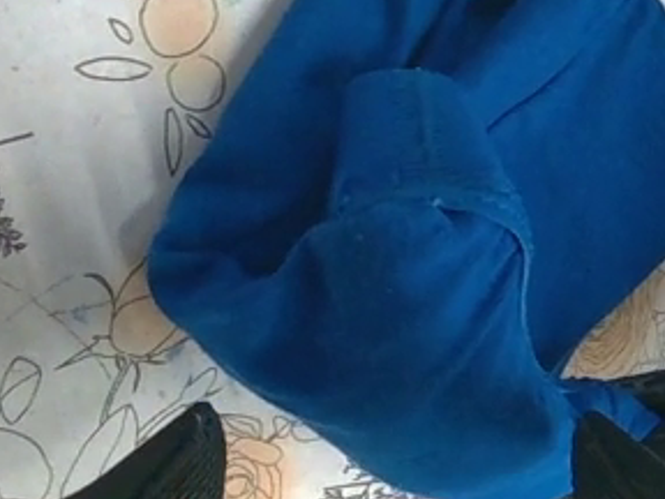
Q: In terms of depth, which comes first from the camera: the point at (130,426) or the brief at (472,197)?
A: The brief at (472,197)
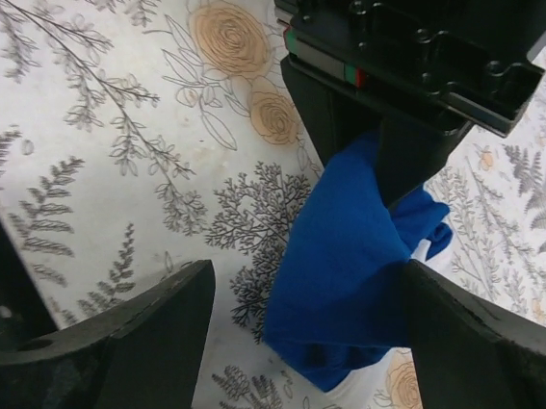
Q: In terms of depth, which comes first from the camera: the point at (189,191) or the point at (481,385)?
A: The point at (481,385)
